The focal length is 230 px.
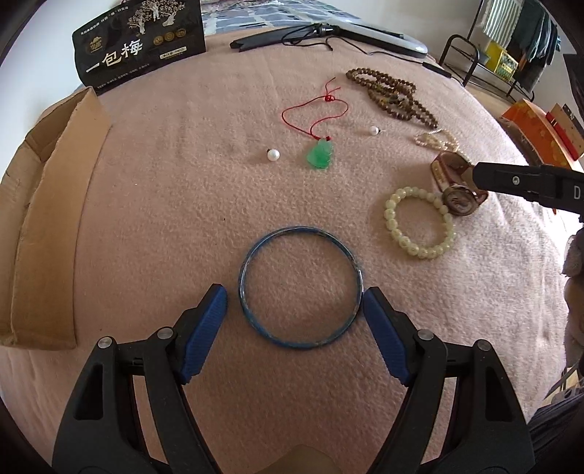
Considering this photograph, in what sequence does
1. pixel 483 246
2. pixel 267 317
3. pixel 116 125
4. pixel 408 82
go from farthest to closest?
pixel 408 82 → pixel 116 125 → pixel 483 246 → pixel 267 317

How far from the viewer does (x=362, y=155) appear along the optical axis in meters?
0.165

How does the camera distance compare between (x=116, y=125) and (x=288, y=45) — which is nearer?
(x=116, y=125)

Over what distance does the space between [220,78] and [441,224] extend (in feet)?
0.918

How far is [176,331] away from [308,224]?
0.312ft

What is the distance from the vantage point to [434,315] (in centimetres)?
11.5

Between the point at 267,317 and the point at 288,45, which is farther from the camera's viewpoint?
the point at 288,45

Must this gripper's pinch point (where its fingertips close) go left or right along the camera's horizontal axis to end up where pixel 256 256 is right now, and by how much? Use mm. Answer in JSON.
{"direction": "left", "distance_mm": 21}

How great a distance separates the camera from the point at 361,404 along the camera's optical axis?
92mm

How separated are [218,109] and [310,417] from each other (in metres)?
0.252

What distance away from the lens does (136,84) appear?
0.229m

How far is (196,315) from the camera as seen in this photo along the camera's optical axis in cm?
8.3

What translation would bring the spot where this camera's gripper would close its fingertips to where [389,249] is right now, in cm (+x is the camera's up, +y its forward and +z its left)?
(2.3, 0.3, -6.1)

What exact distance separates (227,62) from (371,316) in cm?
33.9

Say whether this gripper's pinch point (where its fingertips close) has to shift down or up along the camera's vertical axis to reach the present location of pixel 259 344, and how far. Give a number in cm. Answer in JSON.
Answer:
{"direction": "down", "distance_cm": 2.5}

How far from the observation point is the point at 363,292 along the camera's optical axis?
0.121 meters

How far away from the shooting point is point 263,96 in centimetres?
19.7

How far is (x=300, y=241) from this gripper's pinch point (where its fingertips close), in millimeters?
28

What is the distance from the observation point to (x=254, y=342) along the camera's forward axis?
0.106m

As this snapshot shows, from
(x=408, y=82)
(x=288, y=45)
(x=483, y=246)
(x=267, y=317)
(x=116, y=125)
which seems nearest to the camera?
(x=267, y=317)

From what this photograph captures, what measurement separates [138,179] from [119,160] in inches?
1.86

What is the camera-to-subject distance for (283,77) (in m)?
0.220

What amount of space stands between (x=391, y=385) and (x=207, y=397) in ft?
0.337

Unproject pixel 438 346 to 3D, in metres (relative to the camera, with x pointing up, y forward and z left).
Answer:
(-0.042, 0.061, -0.052)

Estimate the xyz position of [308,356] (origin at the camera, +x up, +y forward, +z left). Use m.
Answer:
(-0.066, 0.105, -0.008)

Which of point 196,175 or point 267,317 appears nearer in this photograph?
point 267,317

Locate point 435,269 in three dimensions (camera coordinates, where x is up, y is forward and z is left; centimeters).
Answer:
(-2.7, 12.8, -9.6)
